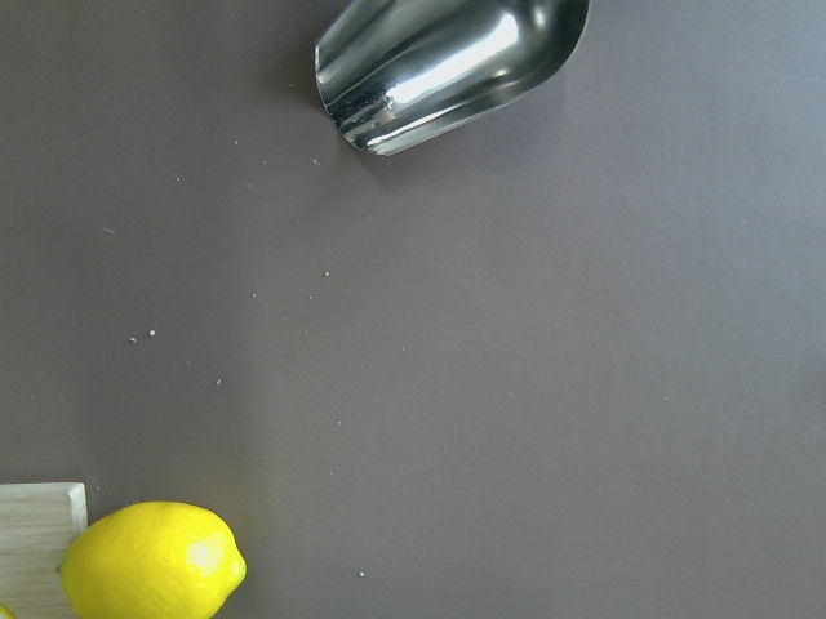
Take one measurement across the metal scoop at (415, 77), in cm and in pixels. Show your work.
True span ≈ 12.3 cm
Endpoints: (316, 77), (547, 77)
Apparent span = 547 − 316 = 231 px
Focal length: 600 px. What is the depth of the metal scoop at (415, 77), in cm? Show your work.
Depth = focal length × true span ÷ apparent span = 600 × 12.3 ÷ 231 = 31.9 cm
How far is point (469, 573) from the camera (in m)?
0.365
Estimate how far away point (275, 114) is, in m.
0.331
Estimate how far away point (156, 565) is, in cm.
29.3
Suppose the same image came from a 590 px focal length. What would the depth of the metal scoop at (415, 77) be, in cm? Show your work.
Depth = focal length × true span ÷ apparent span = 590 × 12.3 ÷ 231 = 31.4 cm
